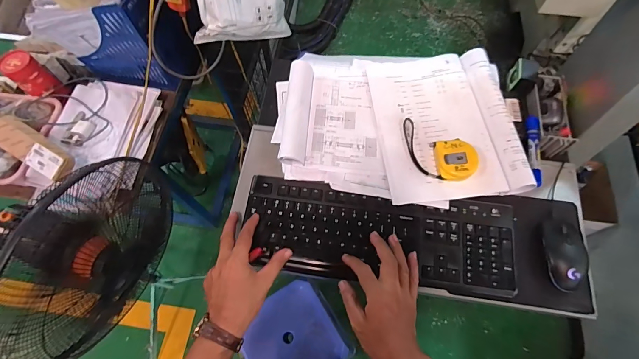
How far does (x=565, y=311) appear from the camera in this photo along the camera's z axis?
0.528 metres

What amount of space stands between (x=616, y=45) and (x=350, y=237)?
1.794 ft

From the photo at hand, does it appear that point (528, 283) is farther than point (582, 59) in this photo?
No

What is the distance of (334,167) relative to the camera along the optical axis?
58.3 centimetres

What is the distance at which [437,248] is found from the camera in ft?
1.762

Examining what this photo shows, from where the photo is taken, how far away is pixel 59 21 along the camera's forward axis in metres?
0.821

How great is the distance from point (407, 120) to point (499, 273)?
0.981 ft

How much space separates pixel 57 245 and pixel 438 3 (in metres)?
2.726

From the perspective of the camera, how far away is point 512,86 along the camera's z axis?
65.8cm

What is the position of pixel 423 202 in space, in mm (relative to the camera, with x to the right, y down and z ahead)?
(178, 39, 560)

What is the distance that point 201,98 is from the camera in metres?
1.975

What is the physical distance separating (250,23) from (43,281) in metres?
0.693

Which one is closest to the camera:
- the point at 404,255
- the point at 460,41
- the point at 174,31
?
the point at 404,255

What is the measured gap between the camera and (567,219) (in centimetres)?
55.5

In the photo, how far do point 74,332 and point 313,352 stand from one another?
60.4 cm

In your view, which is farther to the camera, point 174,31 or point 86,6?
point 174,31

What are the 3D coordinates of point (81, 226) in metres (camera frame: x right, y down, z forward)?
(-0.490, 0.096, 0.686)

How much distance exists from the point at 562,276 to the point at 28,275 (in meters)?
0.922

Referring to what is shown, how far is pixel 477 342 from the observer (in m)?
1.458

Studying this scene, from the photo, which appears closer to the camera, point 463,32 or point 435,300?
point 435,300

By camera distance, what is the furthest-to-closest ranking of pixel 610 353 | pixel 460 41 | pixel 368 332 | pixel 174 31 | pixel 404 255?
pixel 460 41 > pixel 610 353 > pixel 174 31 > pixel 404 255 > pixel 368 332

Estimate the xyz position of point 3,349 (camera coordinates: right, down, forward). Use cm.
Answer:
(-49.7, 26.7, 52.9)

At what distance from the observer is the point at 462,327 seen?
148.5cm
